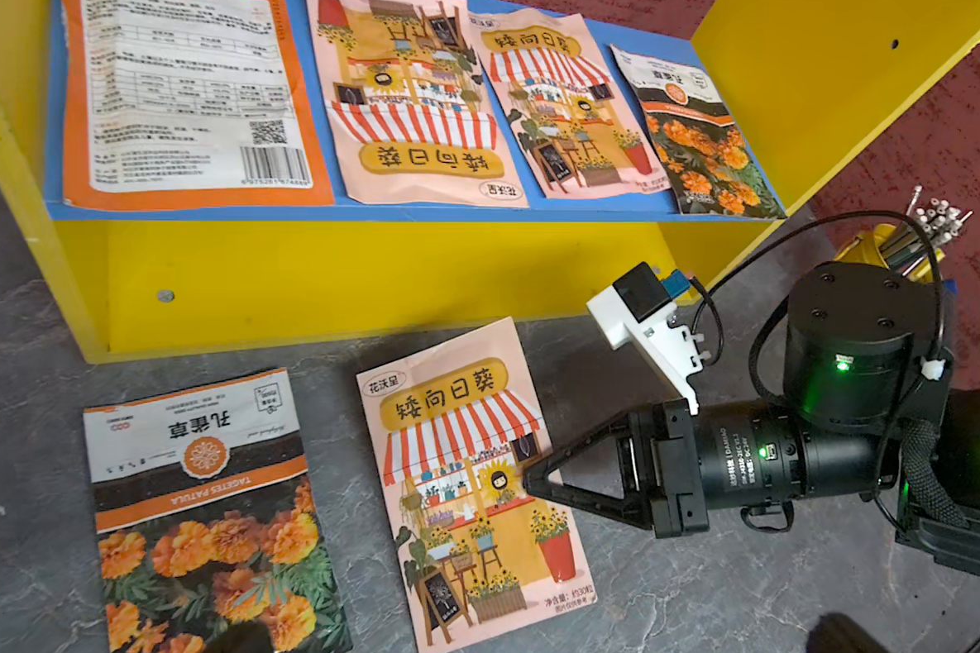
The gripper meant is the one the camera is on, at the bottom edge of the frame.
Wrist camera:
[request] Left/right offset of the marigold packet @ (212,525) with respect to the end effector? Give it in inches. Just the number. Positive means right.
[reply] -7.5
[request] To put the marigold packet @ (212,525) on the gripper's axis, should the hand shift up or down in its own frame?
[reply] down
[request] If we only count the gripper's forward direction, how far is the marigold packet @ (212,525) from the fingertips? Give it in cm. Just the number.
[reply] 18.3
